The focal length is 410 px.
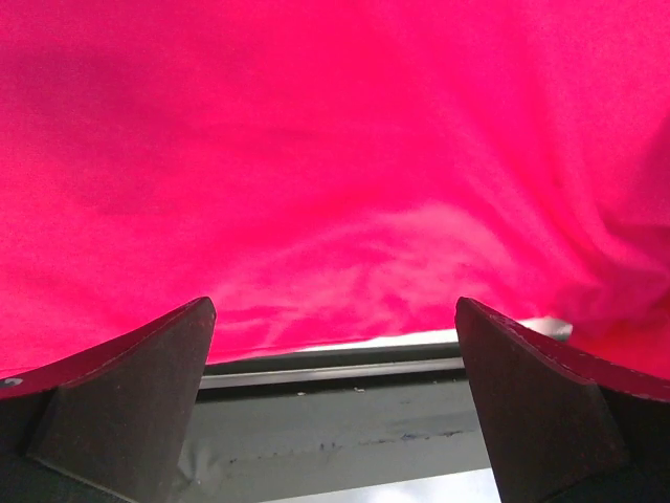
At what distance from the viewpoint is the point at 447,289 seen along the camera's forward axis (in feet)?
0.795

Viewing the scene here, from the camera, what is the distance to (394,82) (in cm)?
16.8

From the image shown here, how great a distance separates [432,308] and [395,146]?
0.108m

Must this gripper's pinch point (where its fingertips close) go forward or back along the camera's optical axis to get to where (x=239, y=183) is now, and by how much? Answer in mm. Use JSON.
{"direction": "forward", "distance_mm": 31}

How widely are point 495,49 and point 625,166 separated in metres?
0.105

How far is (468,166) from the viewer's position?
19.7 cm

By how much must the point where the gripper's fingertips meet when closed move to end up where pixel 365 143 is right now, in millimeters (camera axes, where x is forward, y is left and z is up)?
(31, -14, 68)

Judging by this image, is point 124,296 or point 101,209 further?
point 124,296

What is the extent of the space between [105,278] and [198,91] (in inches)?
3.96

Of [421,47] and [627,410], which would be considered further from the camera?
[421,47]

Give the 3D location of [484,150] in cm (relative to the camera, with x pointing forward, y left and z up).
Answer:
(19.3, -6.9, 5.1)

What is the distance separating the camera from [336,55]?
15.8 cm

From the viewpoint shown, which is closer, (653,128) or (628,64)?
(628,64)

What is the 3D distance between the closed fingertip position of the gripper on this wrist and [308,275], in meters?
0.069

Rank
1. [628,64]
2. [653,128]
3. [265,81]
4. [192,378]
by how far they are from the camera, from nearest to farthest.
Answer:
[192,378], [265,81], [628,64], [653,128]

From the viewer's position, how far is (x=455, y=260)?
0.231 meters

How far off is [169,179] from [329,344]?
131 mm

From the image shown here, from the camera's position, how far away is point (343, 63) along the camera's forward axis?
0.160m

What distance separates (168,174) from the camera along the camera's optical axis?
0.172m

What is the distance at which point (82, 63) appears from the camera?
0.143 meters

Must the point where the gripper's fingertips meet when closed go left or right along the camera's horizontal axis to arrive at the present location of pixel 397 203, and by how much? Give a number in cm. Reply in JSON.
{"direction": "right", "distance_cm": 3.1}

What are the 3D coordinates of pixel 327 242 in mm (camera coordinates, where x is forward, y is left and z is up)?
(208, 5, 8)

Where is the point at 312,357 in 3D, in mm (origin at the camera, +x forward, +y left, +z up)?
(257, 16, -62)

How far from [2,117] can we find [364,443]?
29.5 cm

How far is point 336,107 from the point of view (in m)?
0.169

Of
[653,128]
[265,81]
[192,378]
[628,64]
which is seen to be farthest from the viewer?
[653,128]

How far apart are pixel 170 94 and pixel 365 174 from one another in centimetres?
8.7
